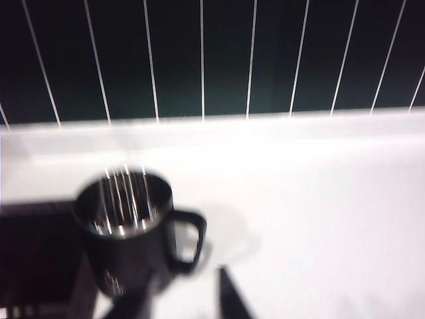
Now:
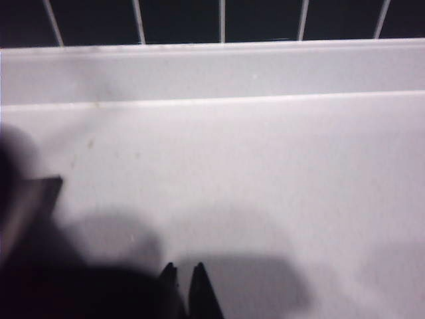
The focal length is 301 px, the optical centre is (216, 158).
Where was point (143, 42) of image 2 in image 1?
[157, 116]
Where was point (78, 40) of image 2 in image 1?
[119, 115]
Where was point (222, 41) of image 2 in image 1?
[203, 115]
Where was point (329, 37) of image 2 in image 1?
[264, 111]
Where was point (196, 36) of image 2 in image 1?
[188, 112]
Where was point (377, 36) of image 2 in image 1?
[291, 110]
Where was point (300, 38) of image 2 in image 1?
[247, 113]
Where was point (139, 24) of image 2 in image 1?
[156, 107]
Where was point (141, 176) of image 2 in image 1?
hidden
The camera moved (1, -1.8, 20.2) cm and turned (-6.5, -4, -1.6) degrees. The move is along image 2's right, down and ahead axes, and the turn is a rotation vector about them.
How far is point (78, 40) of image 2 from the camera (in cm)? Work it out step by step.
Match in image 1: (119, 115)
Lens distortion: small
Corrected for the turn = (119, 115) rotated by (6.5, 4, 1.6) degrees = (141, 78)
Parallax in x = 141 - 78 = 63 px
Pixels from centre = 141 - 216 = -75 px
Depth = (focal length * move right - pixels from centre * move ahead) / parallax = (301 * 1 - (-75) * 20.2) / 63 = (301 - (-1515)) / 63 = 1816 / 63 = 28.8 cm
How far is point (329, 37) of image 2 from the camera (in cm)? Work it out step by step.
Match in image 1: (264, 111)
Lens distortion: small
Corrected for the turn = (264, 111) rotated by (6.5, 4, 1.6) degrees = (289, 76)
Parallax in x = 289 - 329 = -40 px
Pixels from centre = 289 - 216 = 73 px
Depth = (focal length * move right - pixels from centre * move ahead) / parallax = (301 * 1 - 73 * 20.2) / (-40) = (301 - 1474.6) / (-40) = -1173.6 / (-40) = 29.3 cm
